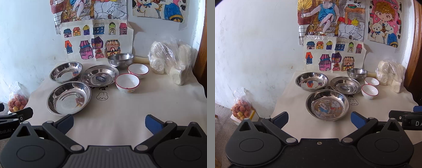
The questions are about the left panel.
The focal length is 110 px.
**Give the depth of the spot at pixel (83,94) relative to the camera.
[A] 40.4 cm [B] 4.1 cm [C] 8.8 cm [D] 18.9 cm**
[A] 40.4 cm

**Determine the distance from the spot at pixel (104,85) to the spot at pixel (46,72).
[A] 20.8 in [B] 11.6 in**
[A] 20.8 in

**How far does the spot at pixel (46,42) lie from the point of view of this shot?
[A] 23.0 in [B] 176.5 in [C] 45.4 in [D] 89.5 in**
[A] 23.0 in

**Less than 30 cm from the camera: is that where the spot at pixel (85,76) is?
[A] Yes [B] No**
[B] No

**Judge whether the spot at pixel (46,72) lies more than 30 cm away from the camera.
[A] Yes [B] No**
[A] Yes

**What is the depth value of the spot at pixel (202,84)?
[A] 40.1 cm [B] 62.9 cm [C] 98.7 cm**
[A] 40.1 cm

